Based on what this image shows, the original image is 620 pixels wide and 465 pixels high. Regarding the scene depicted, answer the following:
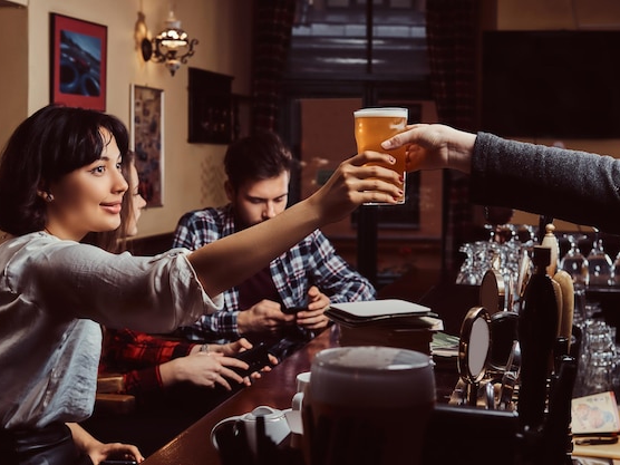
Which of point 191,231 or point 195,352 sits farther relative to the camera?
point 191,231

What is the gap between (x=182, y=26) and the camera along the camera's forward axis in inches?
272

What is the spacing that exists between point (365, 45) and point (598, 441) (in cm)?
672

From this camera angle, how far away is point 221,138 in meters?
7.73

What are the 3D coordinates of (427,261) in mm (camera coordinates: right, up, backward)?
(1125, -277, -8713)

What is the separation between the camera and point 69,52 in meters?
5.23

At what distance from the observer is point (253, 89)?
27.8ft

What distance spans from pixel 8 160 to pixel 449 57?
657 centimetres

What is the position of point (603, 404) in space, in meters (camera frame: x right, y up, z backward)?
(0.74, -0.43, -2.28)

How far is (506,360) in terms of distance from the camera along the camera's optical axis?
1.58 metres

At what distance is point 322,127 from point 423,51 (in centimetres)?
118

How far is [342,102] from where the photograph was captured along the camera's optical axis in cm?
862

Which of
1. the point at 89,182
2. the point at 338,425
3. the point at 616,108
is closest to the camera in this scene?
the point at 338,425

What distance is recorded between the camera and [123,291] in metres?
1.79

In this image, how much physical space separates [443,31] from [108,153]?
21.4 ft

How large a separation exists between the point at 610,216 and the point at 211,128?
628 cm

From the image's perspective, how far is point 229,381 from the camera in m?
3.00

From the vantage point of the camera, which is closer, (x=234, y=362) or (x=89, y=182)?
(x=89, y=182)

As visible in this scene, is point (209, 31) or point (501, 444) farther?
point (209, 31)

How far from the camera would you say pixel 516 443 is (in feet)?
3.40

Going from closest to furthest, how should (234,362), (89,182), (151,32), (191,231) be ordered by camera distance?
(89,182)
(234,362)
(191,231)
(151,32)

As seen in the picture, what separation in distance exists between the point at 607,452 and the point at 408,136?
0.99m

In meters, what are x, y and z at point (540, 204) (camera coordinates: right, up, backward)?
(0.35, 0.04, -1.40)
